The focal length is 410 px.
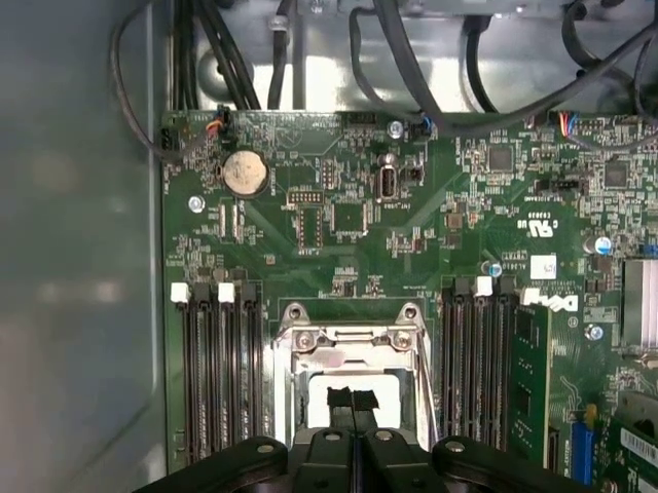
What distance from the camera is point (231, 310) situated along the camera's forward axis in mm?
192

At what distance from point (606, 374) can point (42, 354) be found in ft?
0.79

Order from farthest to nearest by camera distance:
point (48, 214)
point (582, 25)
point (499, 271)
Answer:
point (582, 25), point (499, 271), point (48, 214)

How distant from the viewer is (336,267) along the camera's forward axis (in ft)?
0.65

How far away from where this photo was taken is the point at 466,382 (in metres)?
0.20

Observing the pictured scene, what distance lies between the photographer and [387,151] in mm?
197

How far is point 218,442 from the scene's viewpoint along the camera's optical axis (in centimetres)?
19.8

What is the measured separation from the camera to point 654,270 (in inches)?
7.70

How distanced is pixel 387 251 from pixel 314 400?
0.08 m

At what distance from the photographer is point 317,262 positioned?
198 mm

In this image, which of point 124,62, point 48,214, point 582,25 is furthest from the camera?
point 582,25

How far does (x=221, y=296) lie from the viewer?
17.8cm

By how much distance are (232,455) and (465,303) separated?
131 mm

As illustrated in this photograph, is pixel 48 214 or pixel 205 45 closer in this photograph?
pixel 48 214

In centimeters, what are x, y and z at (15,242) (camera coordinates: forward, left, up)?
(10.3, 8.0, 0.2)

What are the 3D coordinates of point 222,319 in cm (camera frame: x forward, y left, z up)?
(19.3, 5.1, -3.3)

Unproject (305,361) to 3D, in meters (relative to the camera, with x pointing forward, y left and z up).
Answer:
(0.193, 0.011, -0.052)

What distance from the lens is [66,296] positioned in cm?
12.4

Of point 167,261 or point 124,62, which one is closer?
point 124,62

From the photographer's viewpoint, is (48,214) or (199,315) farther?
(199,315)

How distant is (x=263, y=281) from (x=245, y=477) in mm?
109

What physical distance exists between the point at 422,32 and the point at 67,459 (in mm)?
235

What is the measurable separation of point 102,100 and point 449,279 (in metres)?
0.17
